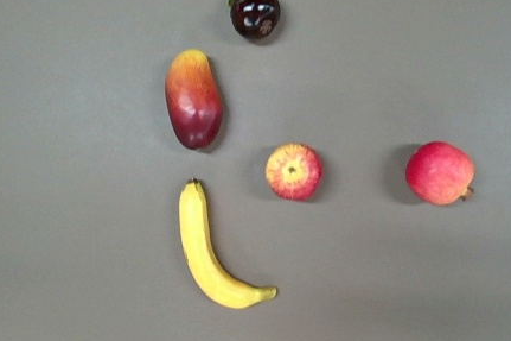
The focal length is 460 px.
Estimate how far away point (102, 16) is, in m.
0.601
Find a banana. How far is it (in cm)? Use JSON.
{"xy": [231, 292], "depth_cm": 61.5}
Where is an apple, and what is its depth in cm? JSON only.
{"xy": [294, 165], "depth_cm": 55.6}
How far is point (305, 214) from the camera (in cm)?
62.7
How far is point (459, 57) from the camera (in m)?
0.586
